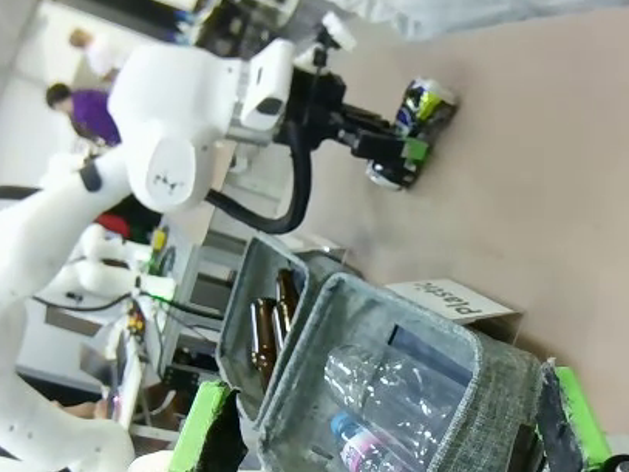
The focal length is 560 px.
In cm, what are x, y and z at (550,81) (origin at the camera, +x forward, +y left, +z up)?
(49.2, -22.4, 15.1)

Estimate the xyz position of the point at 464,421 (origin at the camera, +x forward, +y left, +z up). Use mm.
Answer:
(345, -97, -122)

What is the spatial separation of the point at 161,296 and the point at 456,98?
181.8 centimetres

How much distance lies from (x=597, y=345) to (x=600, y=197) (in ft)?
0.393

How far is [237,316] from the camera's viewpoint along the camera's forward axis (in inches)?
37.36

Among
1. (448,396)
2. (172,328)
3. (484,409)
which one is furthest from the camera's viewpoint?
(172,328)

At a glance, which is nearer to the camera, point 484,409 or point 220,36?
point 484,409

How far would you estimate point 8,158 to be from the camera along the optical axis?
495.8 centimetres

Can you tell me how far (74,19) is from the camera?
16.535 ft

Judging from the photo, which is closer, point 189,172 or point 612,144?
point 612,144

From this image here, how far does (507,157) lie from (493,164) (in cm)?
1.9

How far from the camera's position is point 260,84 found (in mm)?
545

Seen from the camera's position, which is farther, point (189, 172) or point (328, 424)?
point (328, 424)

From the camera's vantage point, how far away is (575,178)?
1.429 feet

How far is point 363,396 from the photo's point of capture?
0.592 meters

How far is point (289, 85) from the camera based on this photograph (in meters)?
0.570

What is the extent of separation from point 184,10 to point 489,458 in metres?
5.265

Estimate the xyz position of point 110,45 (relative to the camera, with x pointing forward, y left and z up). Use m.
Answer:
(4.960, 1.983, 1.818)

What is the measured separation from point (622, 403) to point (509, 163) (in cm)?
26.3

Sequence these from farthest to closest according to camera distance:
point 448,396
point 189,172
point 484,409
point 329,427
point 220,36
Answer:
point 220,36 → point 329,427 → point 189,172 → point 448,396 → point 484,409

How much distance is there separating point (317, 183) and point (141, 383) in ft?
6.177

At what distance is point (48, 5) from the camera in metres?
4.934

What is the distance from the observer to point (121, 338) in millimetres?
2786
